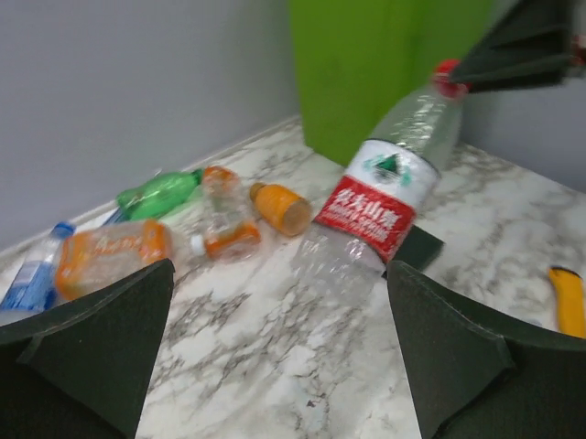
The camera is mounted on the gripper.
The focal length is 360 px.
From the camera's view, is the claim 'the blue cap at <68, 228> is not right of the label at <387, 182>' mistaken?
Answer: No
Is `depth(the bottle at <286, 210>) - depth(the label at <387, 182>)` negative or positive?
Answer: Positive
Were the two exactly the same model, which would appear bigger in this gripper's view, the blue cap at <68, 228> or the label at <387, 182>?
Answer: The label
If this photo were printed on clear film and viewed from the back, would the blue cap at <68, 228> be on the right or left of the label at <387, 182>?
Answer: Right
